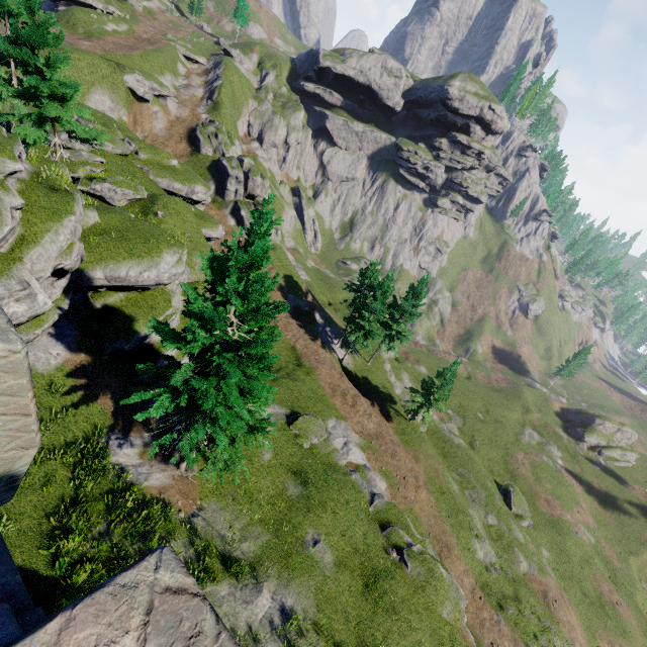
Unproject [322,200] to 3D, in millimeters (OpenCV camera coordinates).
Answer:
(-116, -28073, 73938)

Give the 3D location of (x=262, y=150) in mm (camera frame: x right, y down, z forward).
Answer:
(-12242, -34702, 64750)

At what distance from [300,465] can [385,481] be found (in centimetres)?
1166

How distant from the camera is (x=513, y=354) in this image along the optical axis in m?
76.8

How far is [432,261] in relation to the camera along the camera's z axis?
3118 inches

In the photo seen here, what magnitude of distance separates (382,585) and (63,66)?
33677 mm

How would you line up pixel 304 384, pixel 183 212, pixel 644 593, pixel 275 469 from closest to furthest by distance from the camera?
pixel 275 469, pixel 183 212, pixel 304 384, pixel 644 593

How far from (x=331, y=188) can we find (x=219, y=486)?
69793 millimetres

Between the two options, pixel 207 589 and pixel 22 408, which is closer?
pixel 22 408

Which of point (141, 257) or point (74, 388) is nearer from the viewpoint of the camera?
point (74, 388)

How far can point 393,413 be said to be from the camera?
3922 centimetres

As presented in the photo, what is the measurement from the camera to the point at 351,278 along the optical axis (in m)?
69.1

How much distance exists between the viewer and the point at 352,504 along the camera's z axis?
21.9 meters

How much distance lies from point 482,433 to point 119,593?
58718mm

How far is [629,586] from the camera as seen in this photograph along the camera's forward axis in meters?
40.4

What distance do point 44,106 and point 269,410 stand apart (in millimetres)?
22834

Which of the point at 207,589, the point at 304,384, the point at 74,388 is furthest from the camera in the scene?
the point at 304,384

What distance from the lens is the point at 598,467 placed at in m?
56.6

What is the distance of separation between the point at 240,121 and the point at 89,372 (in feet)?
208

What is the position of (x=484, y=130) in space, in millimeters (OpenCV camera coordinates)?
(35669, -42602, 71562)

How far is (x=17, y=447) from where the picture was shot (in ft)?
8.55

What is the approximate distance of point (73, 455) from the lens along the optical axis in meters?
12.8
